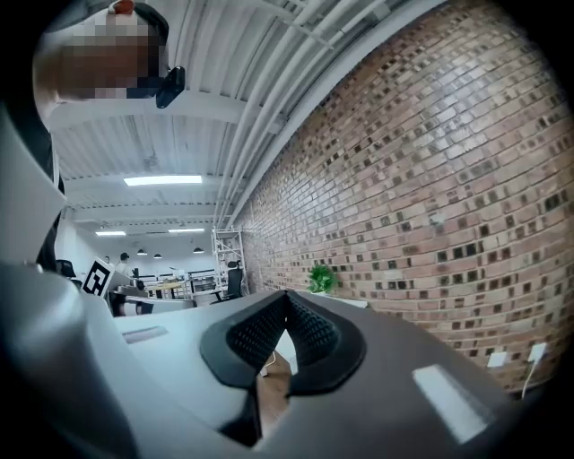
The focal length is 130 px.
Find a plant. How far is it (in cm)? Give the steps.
Pixel: (320, 278)
Endpoints: (309, 278), (335, 278)
Apparent size = 335 - 309 = 26 px
Physical size ≈ 18.3 cm
Distance = focal length · physical size / apparent size = 130 · 18.3 / 26 = 91.5 cm
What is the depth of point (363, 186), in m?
0.75
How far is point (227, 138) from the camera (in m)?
1.78
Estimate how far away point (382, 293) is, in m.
0.65
